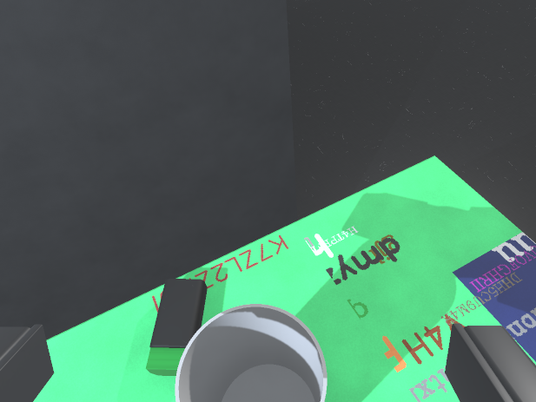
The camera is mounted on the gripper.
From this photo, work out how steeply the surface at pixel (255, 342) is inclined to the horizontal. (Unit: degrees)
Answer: 89
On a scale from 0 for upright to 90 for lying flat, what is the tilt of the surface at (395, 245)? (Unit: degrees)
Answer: 90
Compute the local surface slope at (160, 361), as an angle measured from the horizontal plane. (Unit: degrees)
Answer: 0
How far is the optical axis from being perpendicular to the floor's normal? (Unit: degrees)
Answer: 51
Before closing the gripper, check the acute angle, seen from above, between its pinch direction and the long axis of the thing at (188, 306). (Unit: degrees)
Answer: 88
